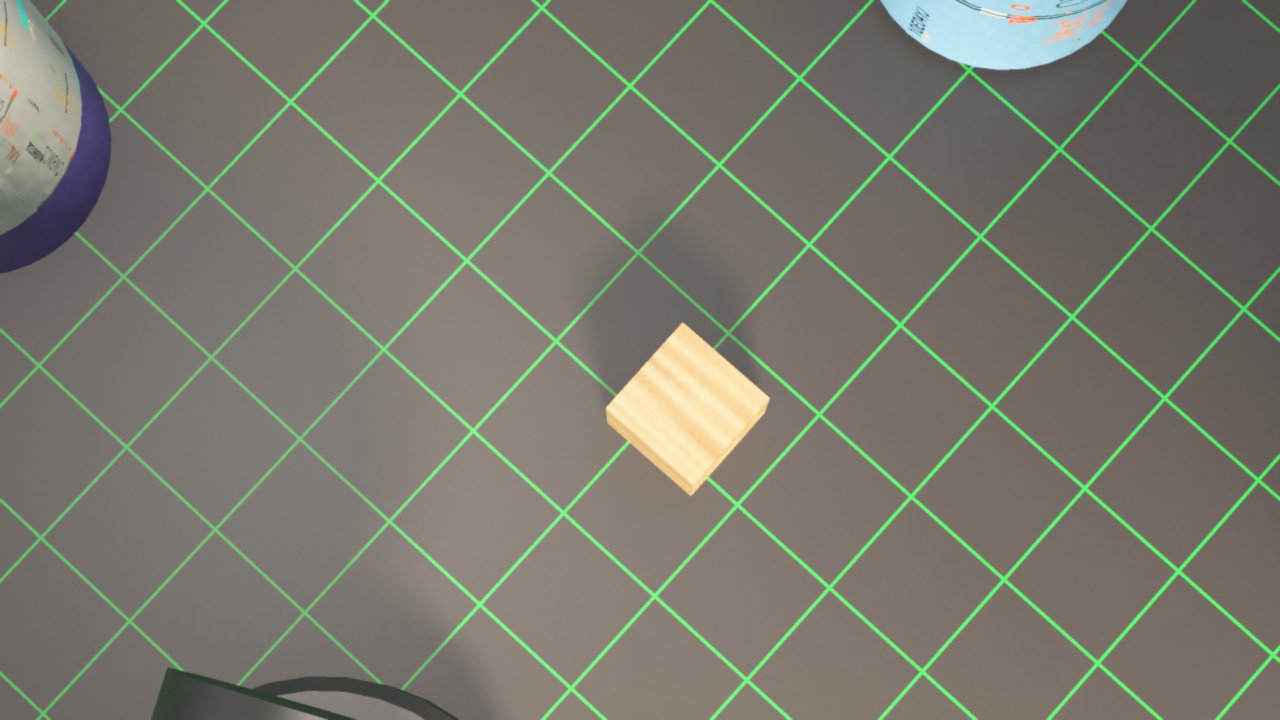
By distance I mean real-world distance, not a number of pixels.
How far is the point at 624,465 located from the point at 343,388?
0.274ft

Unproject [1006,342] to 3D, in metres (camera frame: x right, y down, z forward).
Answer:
(0.105, -0.005, 0.731)

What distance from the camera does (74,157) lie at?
2.297 ft

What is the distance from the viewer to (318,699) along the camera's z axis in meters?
0.681

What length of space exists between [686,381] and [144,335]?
0.523 feet

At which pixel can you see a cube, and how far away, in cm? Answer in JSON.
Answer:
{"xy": [686, 409], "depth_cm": 69.6}

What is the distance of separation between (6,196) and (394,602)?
0.513 ft

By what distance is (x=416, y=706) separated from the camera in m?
0.682

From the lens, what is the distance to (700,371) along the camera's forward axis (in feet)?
2.288

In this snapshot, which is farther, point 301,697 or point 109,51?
point 109,51

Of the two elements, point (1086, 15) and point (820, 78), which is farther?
point (820, 78)

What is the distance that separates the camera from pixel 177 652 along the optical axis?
71.8cm

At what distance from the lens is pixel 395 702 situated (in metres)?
0.681

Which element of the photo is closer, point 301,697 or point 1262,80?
point 301,697

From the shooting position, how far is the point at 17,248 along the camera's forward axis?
0.714 metres

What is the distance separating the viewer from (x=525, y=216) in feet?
2.416

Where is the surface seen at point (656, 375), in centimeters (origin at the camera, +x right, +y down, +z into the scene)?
(0.5, 0.4, 69.7)
